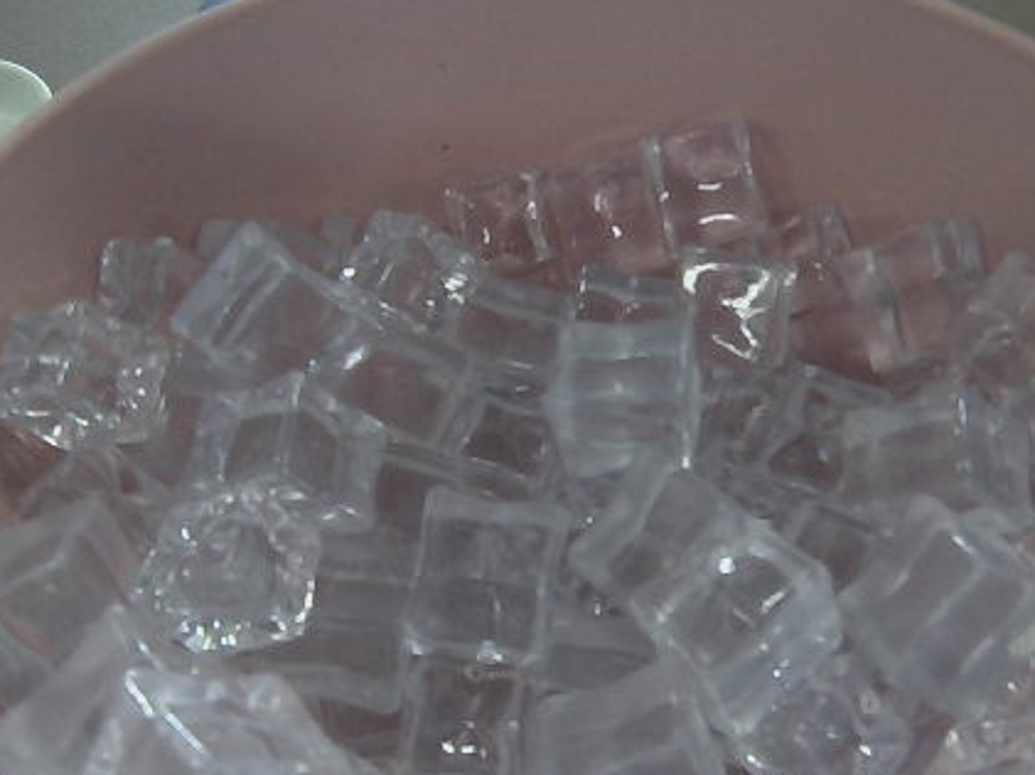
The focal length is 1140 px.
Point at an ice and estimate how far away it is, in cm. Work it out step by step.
Position in the image: (79, 375)
Edge pixels: (54, 447), (110, 315)
Size in pixels = sqrt((110 - 54)^2 + (447 - 315)^2) = 143 px
True size: about 2.3 cm
Depth = focal length * true size / size in pixels = 1140 * 2.3 / 143 = 18.3 cm
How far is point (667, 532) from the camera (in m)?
0.185
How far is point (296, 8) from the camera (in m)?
0.206
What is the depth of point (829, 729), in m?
0.169
